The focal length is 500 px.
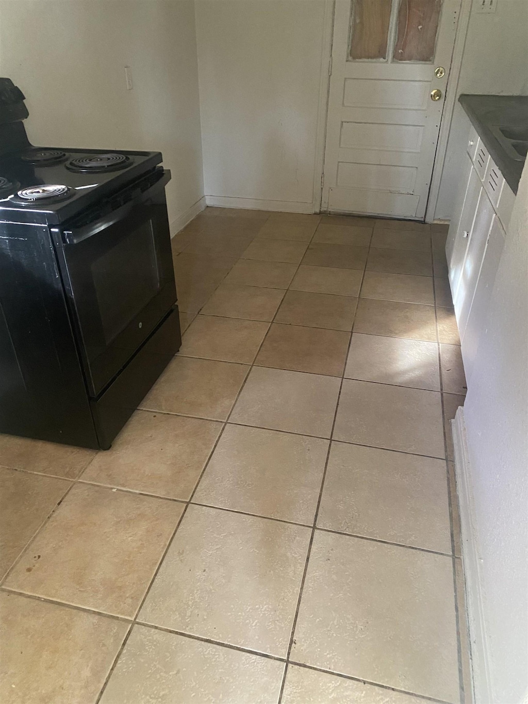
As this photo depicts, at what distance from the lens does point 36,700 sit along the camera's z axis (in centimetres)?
110

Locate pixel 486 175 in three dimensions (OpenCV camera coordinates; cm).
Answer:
(92, -73, 205)

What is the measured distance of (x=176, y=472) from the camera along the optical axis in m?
1.66

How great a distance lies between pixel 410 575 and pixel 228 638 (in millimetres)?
510

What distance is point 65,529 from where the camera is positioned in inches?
58.0

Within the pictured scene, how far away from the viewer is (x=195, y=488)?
1604 mm

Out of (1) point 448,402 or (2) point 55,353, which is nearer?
(2) point 55,353

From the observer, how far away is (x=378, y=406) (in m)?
1.95

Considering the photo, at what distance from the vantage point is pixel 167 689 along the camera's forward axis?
1120mm

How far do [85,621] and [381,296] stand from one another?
2.11 m

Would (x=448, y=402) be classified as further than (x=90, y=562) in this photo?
Yes

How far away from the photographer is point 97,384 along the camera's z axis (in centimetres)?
161

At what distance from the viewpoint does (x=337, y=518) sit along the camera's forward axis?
1.50 metres

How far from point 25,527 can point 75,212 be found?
0.93m

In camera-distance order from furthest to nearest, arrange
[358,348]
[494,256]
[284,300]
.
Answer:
1. [284,300]
2. [358,348]
3. [494,256]

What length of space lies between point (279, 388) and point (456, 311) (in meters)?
0.98

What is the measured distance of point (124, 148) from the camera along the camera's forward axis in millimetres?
2746

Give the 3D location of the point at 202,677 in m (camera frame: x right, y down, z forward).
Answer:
(-0.14, 0.75, 1.14)

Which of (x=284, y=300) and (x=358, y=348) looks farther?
(x=284, y=300)

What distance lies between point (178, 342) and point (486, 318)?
128 cm

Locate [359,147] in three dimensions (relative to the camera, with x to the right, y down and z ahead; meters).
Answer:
(0.69, -1.48, 3.60)

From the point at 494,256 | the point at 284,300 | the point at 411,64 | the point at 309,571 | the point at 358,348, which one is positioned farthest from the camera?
the point at 411,64

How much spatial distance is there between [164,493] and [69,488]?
31 cm
